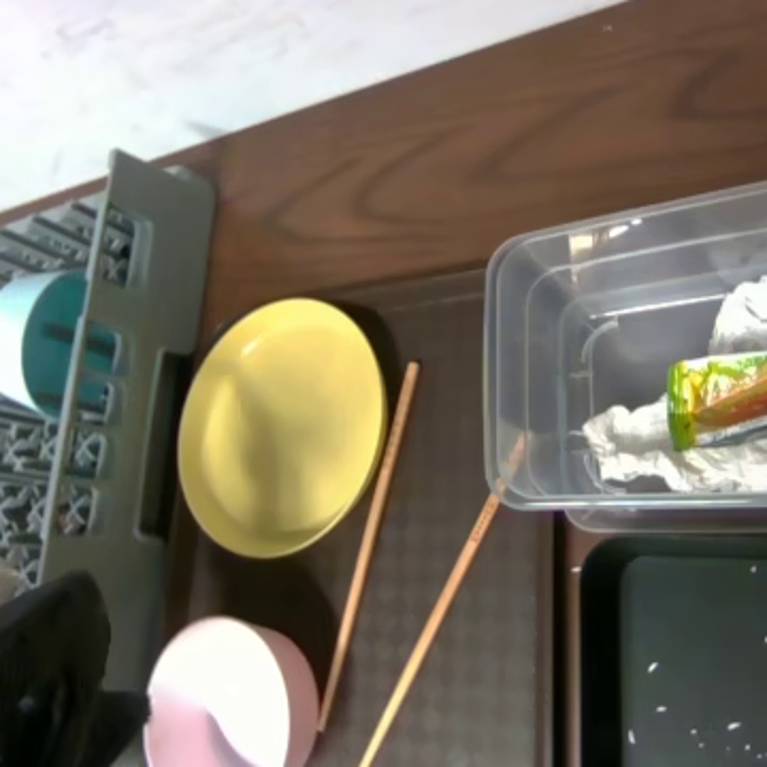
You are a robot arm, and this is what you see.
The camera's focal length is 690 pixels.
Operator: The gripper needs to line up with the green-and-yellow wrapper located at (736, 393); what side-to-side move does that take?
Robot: 14.2 centimeters to the right
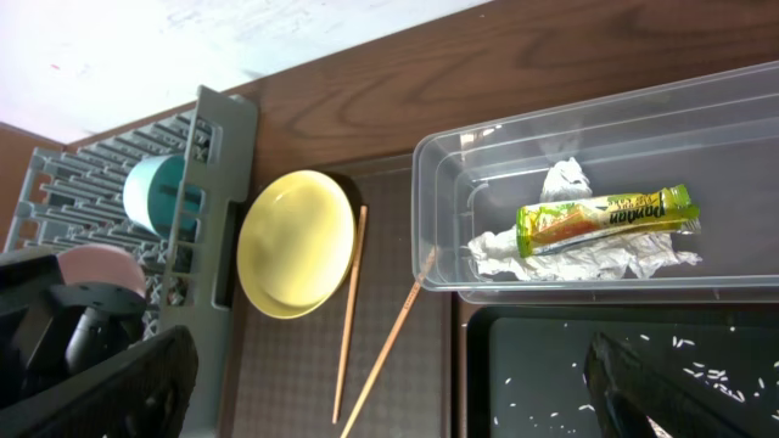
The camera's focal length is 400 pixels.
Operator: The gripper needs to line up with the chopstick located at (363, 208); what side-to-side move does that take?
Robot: 2.9 centimeters to the left
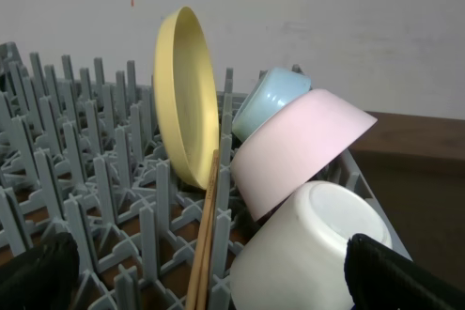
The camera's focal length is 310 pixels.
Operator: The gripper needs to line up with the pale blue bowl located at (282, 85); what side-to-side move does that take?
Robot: 8.5 centimeters to the right
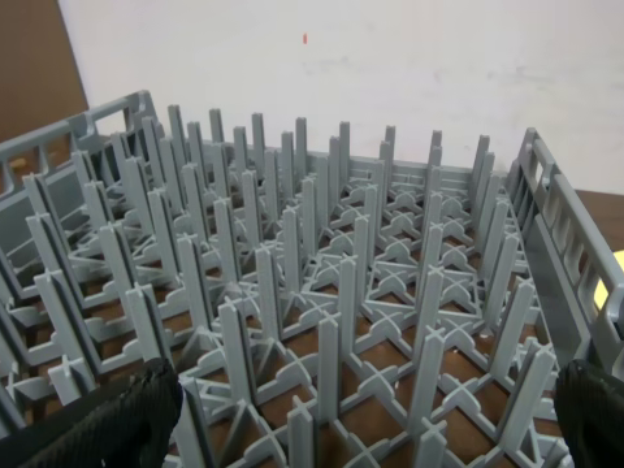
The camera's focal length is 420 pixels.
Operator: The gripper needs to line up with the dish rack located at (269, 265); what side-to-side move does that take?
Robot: 5.8 centimeters to the left
